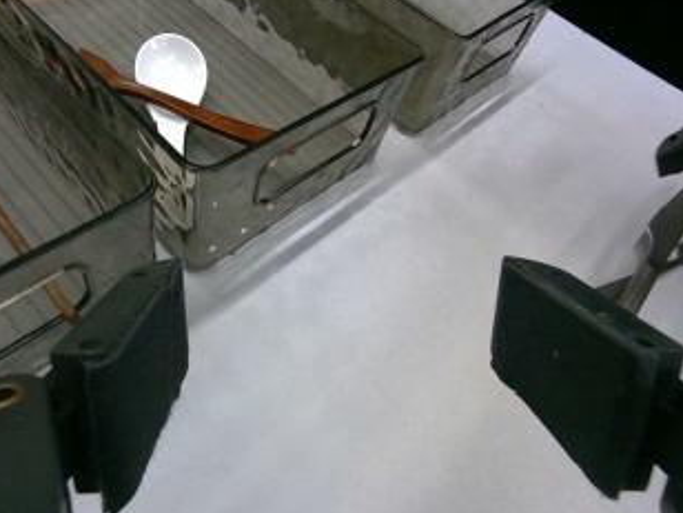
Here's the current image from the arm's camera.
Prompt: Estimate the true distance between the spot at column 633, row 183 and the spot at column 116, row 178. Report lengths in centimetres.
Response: About 36.1 cm.

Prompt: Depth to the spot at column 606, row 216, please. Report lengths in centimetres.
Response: Depth: 34.5 cm.

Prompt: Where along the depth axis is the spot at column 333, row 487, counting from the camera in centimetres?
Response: Maybe 20.0 cm.

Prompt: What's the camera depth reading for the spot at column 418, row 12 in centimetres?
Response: Looks like 28.2 cm.

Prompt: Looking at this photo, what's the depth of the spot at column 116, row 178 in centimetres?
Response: About 19.4 cm.

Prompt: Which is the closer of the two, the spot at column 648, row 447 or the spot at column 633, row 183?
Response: Going with the spot at column 648, row 447.

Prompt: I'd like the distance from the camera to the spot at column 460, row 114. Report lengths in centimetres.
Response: 36.8 cm or so.

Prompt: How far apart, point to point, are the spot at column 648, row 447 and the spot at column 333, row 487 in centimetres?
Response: ~15.1 cm

